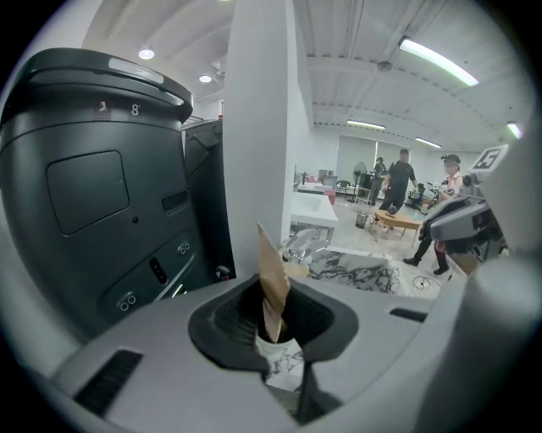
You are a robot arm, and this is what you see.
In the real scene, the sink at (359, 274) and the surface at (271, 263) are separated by 54.9 centimeters, point to point.
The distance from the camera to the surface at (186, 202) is 40.2 centimeters.
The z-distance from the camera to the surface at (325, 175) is 515.1 centimeters.
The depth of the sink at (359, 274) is 43.5 centimeters.
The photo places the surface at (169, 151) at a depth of 29.6 centimeters.
